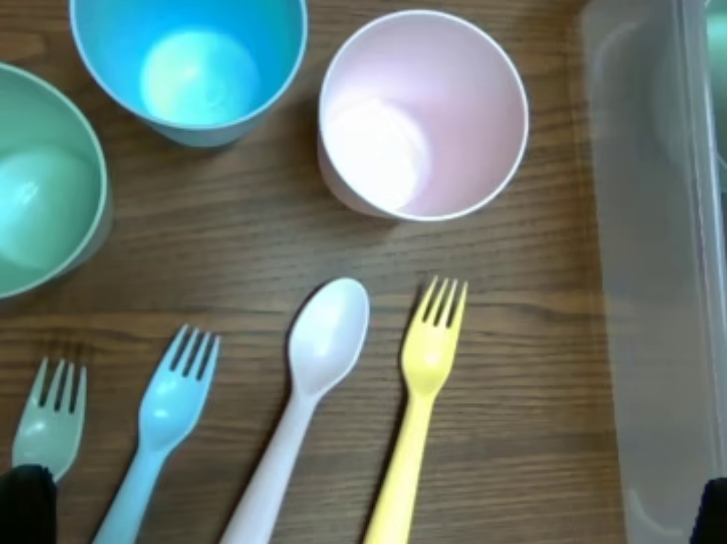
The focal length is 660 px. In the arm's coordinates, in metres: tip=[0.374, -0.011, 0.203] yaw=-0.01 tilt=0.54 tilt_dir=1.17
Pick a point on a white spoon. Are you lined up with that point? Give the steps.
White spoon: at (330, 328)
Spot straight below the gripper: (276, 358)
Offset right in the picture ≈ 0.024 m
Offset up in the picture ≈ 0.014 m
Picture right, in the arm's axes = (cos(yaw), sin(yaw)) = (cos(-0.01), sin(-0.01)) = (1.000, -0.010)
Picture up, in the arm's axes = (-sin(yaw), cos(yaw)) = (0.010, 1.000)
Move = offset right × picture right + offset up × picture up = 0.024 × (1.000, -0.010) + 0.014 × (0.010, 1.000) = (0.024, 0.014) m
Goal = tip + move = (0.374, -0.011) + (0.024, 0.014) = (0.398, 0.003) m
Length of the move = √(0.024² + 0.014²) = 0.028 m
Lined up (within 0.02 m)? 0.028 ≥ 0.02, so no
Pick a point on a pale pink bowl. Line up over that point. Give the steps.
Pale pink bowl: at (424, 107)
Spot straight below the gripper: (276, 358)
Offset right in the picture ≈ 0.064 m
Offset up in the picture ≈ 0.115 m
Picture right, in the arm's axes = (cos(yaw), sin(yaw)) = (cos(-0.01), sin(-0.01)) = (1.000, -0.010)
Picture up, in the arm's axes = (-sin(yaw), cos(yaw)) = (0.010, 1.000)
Move = offset right × picture right + offset up × picture up = 0.064 × (1.000, -0.010) + 0.115 × (0.010, 1.000) = (0.065, 0.114) m
Goal = tip + move = (0.374, -0.011) + (0.065, 0.114) = (0.439, 0.103) m
Length of the move = √(0.065² + 0.114²) = 0.131 m
Lined up before moving (within 0.02 m)? 0.131 ≥ 0.02, so no
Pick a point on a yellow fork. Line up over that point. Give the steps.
Yellow fork: at (438, 318)
Spot straight below the gripper: (276, 358)
Offset right in the picture ≈ 0.078 m
Offset up in the picture ≈ 0.019 m
Picture right, in the arm's axes = (cos(yaw), sin(yaw)) = (cos(-0.01), sin(-0.01)) = (1.000, -0.010)
Picture up, in the arm's axes = (-sin(yaw), cos(yaw)) = (0.010, 1.000)
Move = offset right × picture right + offset up × picture up = 0.078 × (1.000, -0.010) + 0.019 × (0.010, 1.000) = (0.078, 0.018) m
Goal = tip + move = (0.374, -0.011) + (0.078, 0.018) = (0.452, 0.007) m
Length of the move = √(0.078² + 0.018²) = 0.080 m
Lined up before moving (within 0.02 m)? 0.080 ≥ 0.02, so no
